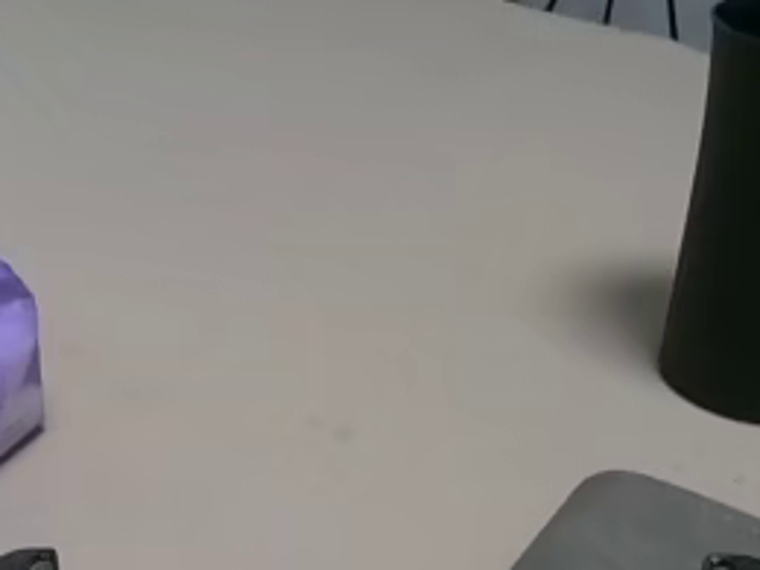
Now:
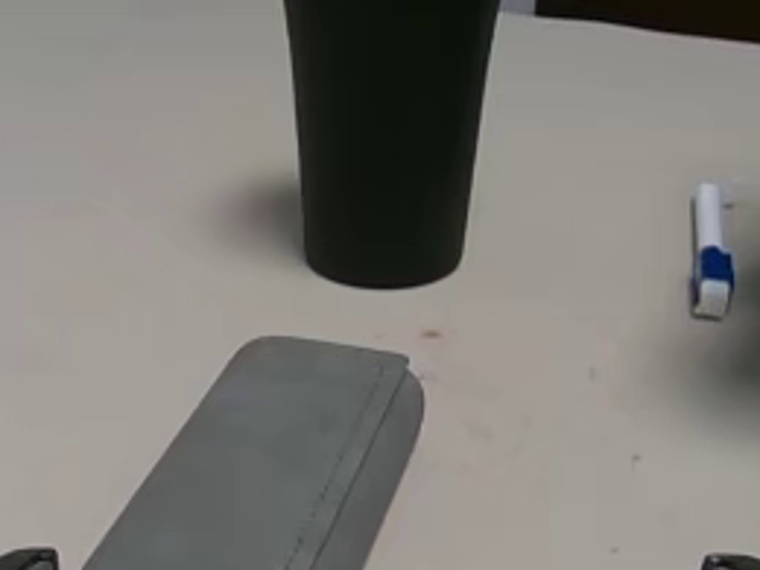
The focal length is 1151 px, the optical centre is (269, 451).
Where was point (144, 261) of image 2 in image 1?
[477, 333]
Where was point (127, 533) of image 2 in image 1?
out of view
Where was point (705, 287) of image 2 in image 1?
out of view
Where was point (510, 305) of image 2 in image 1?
out of view
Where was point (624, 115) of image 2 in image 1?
out of view
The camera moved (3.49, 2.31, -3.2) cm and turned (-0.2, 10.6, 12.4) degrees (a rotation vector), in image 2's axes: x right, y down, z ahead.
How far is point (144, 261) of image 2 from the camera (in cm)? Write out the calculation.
In image 1: (477, 333)
Lens distortion: small
Without the rotation = (477, 333) rotated by (0.2, -10.6, -12.4) degrees = (233, 312)
Shift in x = 233 − 144 = 89 px
Pixels from centre = 233 − 269 = -36 px
Depth = (focal length × move right − pixels from centre × move ahead) ÷ shift = (1151 × 3.49 − (-36) × (-3.2)) ÷ 89 = (4016.99 − 115.2) ÷ 89 = 3901.79 ÷ 89 = 43.8 cm
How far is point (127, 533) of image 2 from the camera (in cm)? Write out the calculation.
In image 1: out of view, so can't triangulate
Depth ≈ 25.6 cm
